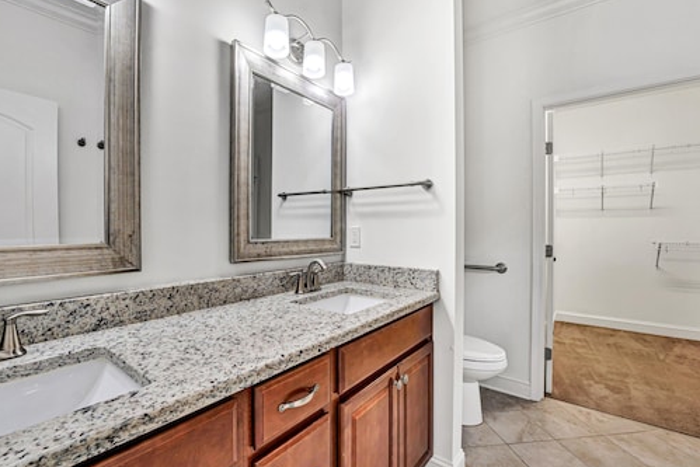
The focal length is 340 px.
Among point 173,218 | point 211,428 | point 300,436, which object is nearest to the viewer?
point 211,428

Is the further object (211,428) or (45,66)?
(45,66)

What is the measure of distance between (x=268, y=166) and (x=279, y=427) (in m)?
1.07

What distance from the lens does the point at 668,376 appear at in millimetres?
2757

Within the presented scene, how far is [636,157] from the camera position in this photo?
12.3ft

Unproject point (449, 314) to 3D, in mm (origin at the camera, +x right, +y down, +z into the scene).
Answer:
(444, 370, 1588)

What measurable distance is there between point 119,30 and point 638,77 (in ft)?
8.72

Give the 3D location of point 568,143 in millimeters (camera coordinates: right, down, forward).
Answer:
(2448, -1011, 4072)

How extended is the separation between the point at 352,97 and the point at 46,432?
6.03 feet

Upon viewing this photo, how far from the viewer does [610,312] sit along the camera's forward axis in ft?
12.8

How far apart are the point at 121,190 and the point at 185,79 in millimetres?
475

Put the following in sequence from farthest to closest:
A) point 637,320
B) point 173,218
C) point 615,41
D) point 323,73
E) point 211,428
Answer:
point 637,320
point 615,41
point 323,73
point 173,218
point 211,428

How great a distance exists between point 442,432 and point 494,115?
6.91 feet

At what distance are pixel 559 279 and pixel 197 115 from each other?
4332 mm

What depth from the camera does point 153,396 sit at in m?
0.58

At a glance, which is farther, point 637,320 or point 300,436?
point 637,320

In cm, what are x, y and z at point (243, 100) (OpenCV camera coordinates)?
(-43, -54, 137)

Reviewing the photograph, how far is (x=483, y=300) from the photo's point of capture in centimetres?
257

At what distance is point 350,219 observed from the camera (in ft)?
6.30

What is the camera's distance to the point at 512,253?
2.47 meters

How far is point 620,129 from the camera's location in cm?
379

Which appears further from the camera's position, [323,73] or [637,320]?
[637,320]

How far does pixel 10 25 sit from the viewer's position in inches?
32.8
